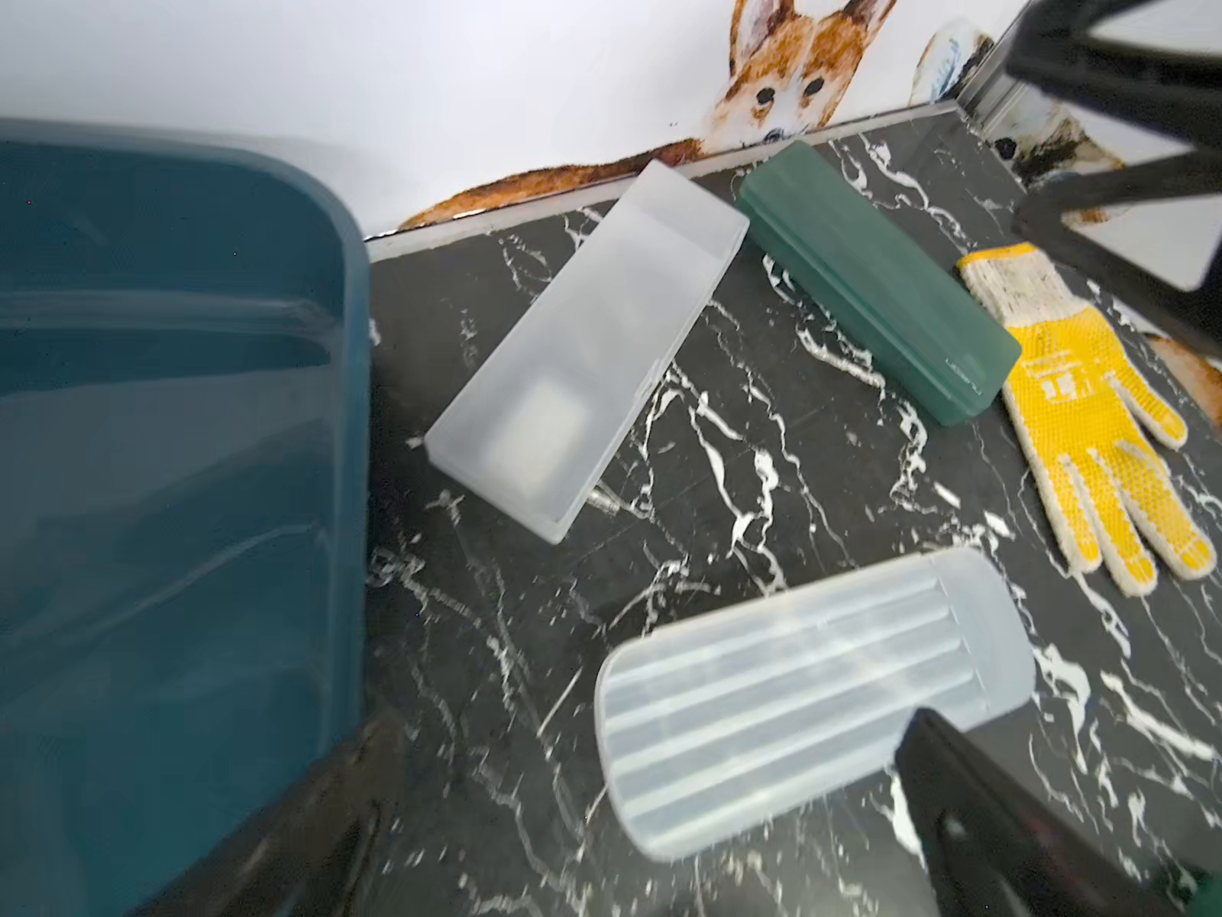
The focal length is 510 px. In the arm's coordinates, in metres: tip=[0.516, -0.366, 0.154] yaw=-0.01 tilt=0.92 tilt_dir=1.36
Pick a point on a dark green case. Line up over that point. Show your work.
Dark green case: at (904, 310)
Spot straight below the gripper: (574, 715)
Offset right in the image ≈ 0.181 m
Offset up in the image ≈ 0.203 m
Image right, in the arm's axes = (cos(yaw), sin(yaw)) = (cos(-0.01), sin(-0.01)) = (1.000, -0.010)
Image up, in the arm's axes = (-sin(yaw), cos(yaw)) = (0.010, 1.000)
Move = offset right × image right + offset up × image up = 0.181 × (1.000, -0.010) + 0.203 × (0.010, 1.000) = (0.183, 0.201) m
Target = tip + move = (0.516, -0.366) + (0.183, 0.201) = (0.699, -0.165) m
Distance to move = √(0.183² + 0.201²) = 0.272 m
Already lined up (within 0.02 m)? 0.272 ≥ 0.02, so no
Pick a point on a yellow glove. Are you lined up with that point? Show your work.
Yellow glove: at (1078, 390)
Spot straight below the gripper: (574, 715)
Offset right in the image ≈ 0.327 m
Offset up in the image ≈ 0.181 m
Image right, in the arm's axes = (cos(yaw), sin(yaw)) = (cos(-0.01), sin(-0.01)) = (1.000, -0.010)
Image up, in the arm's axes = (-sin(yaw), cos(yaw)) = (0.010, 1.000)
Move = offset right × image right + offset up × image up = 0.327 × (1.000, -0.010) + 0.181 × (0.010, 1.000) = (0.329, 0.178) m
Target = tip + move = (0.516, -0.366) + (0.329, 0.178) = (0.845, -0.188) m
Distance to move = √(0.329² + 0.178²) = 0.374 m
Lined up (within 0.02 m)? 0.374 ≥ 0.02, so no
